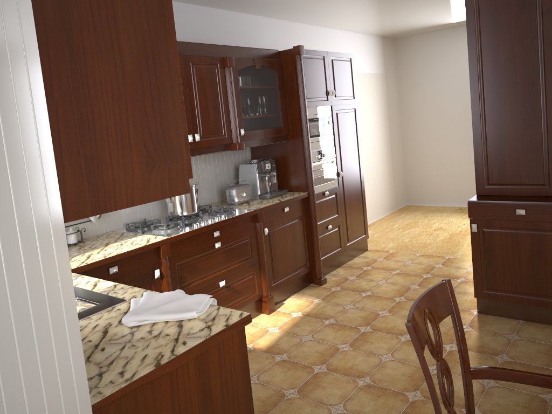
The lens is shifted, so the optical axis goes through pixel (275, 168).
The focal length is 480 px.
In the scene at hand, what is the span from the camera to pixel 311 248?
4123mm

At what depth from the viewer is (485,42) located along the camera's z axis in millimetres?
3091

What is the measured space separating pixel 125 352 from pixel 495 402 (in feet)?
5.99

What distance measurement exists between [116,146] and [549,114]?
271 centimetres

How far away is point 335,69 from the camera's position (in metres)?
4.48

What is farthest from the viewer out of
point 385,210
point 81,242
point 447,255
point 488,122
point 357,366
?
point 385,210

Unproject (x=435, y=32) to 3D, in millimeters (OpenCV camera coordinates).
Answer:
(2197, -1879, 6572)

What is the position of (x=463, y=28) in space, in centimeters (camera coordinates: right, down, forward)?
(249, -186, 634)

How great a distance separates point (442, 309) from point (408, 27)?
5.36m

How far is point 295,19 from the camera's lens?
191 inches

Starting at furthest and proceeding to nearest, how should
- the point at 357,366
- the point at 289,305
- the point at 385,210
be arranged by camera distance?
the point at 385,210, the point at 289,305, the point at 357,366

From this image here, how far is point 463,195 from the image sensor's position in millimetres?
6654

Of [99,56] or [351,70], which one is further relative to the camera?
[351,70]

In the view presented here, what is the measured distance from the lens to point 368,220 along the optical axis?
244 inches

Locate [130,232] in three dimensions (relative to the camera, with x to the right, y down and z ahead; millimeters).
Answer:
(-950, 417, 3117)

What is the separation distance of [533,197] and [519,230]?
0.25m

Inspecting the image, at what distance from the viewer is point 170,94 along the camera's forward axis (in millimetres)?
1378

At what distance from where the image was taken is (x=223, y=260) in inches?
129

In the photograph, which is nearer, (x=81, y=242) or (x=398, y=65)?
(x=81, y=242)

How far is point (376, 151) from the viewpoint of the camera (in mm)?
6410

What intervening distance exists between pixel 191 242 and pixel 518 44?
94.9 inches

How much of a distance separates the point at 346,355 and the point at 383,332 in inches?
14.6

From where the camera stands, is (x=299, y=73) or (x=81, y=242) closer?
(x=81, y=242)
